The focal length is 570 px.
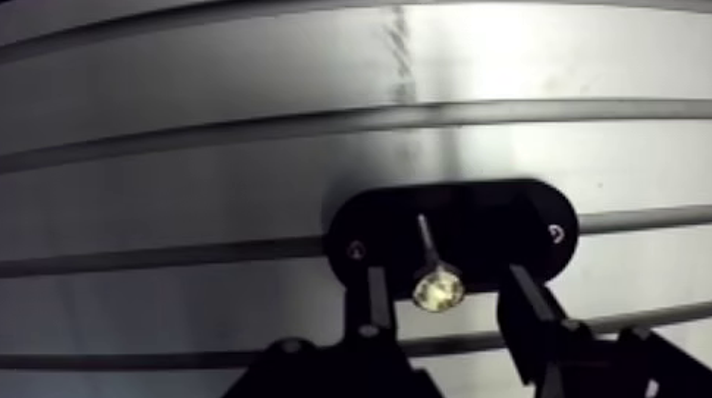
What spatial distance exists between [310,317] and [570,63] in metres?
0.154

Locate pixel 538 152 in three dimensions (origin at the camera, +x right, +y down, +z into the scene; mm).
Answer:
(75, -20, 225)

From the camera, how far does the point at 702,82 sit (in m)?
0.219

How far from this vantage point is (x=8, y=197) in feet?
0.737

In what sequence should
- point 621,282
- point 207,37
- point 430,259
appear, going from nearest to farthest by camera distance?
point 430,259 → point 207,37 → point 621,282

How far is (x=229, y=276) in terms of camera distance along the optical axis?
23.3cm

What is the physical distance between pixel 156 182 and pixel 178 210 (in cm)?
1.5

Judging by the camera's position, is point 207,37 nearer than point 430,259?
No

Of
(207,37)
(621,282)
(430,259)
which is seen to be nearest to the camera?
(430,259)

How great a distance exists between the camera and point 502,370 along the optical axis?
0.243 m

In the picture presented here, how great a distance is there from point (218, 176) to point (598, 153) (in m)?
0.160

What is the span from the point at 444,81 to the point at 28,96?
179 millimetres

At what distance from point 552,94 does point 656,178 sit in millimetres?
64

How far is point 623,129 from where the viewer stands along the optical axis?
22.3cm

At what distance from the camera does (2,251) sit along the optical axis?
22.9 cm

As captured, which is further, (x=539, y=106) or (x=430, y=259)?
(x=539, y=106)

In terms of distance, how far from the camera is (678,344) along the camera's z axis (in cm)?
24.4

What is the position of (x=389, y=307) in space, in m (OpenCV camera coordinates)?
(0.009, 0.029, 0.150)

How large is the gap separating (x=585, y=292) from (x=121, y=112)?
0.710ft

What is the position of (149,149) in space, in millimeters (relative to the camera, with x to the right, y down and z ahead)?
(-87, -22, 226)

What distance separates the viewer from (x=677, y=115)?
227 mm

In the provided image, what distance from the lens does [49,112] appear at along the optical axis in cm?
21.8
